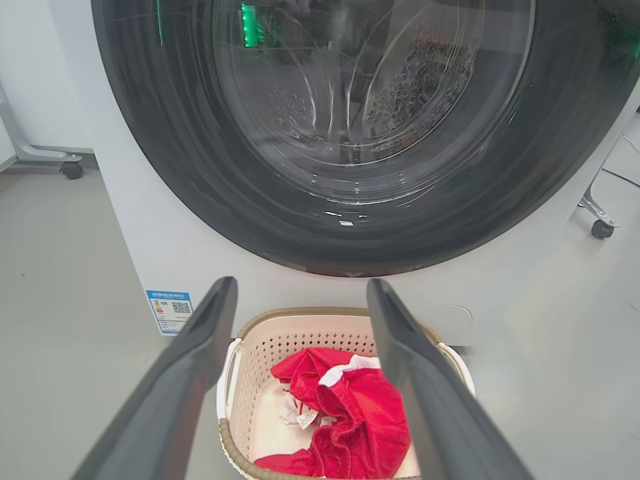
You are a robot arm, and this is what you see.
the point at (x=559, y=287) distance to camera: 780 millimeters
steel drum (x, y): (x=415, y=87)
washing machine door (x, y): (x=181, y=166)
